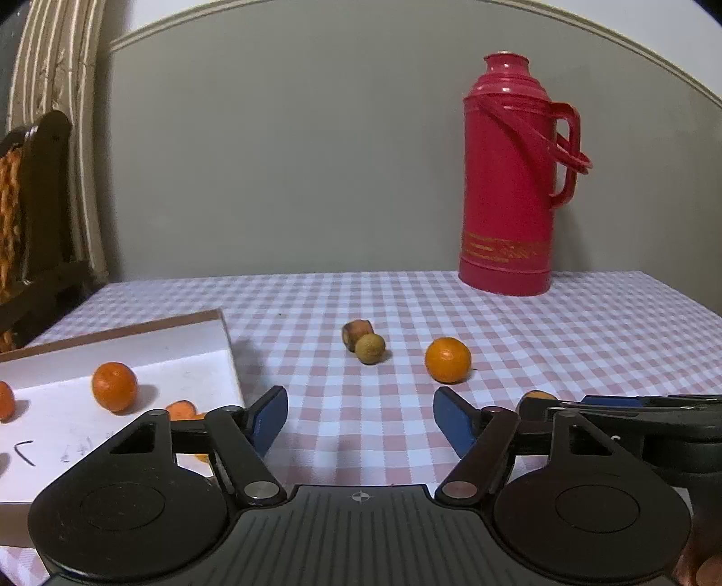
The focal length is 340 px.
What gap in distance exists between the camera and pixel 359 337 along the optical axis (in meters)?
0.303

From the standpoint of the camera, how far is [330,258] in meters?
0.581

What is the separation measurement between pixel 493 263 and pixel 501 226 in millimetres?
54

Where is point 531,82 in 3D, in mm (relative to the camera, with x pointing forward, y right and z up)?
(346, 238, 319)

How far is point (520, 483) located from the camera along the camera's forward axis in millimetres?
59

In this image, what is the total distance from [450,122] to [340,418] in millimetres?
497

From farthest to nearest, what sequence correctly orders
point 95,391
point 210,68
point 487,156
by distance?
point 210,68, point 487,156, point 95,391

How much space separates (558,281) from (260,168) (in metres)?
0.542

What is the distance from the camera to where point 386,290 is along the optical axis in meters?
0.466

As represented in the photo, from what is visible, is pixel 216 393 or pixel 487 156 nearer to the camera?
pixel 216 393

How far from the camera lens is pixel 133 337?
0.873 feet

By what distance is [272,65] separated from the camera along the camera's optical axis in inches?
17.80

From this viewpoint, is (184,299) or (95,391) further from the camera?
(184,299)

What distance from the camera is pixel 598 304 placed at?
406mm

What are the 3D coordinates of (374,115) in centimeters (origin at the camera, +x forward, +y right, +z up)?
(48.9, 2.2, 32.2)

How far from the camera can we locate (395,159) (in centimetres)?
51.7

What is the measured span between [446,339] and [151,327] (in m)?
0.267

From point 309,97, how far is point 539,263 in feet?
1.473

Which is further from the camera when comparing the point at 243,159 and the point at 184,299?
the point at 243,159

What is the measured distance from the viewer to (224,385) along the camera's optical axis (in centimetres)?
26.2

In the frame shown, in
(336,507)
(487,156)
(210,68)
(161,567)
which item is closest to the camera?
(161,567)

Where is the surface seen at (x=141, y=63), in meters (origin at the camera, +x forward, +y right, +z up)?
(0.425, -0.439, 0.495)

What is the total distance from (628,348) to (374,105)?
0.509 meters
